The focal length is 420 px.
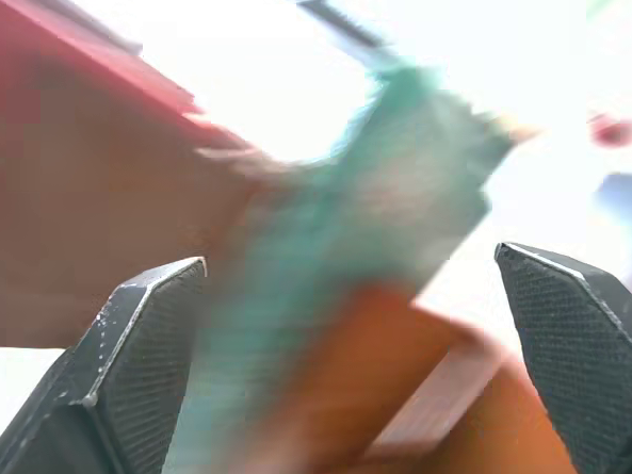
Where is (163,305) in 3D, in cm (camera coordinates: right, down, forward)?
(-2.7, 1.2, 7.4)

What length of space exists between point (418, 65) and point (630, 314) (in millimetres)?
112

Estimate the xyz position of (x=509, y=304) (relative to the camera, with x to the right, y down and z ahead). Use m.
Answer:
(0.044, 0.015, 0.096)

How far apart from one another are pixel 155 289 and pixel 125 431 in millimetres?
23

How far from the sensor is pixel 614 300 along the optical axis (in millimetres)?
66

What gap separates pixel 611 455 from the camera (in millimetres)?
64

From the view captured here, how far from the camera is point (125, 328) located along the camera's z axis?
63 millimetres

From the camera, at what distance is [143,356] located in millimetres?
66

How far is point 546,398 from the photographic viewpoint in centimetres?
8.2

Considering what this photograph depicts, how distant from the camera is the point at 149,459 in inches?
2.67

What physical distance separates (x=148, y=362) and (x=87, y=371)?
0.01 metres

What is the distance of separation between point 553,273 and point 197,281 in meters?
0.07

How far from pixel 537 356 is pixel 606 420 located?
0.02 metres

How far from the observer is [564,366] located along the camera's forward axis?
0.07 metres

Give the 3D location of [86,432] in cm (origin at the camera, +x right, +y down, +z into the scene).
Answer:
(-3.1, 2.6, 5.5)

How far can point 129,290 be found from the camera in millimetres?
73

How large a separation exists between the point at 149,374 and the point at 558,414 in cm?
7.4

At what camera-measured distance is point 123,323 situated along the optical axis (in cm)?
6.5
